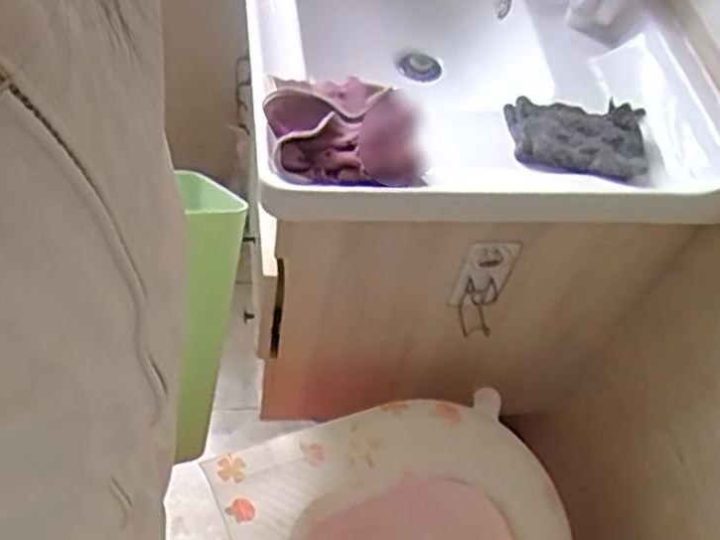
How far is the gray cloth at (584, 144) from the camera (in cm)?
80.8
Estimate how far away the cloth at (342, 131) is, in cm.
76.6
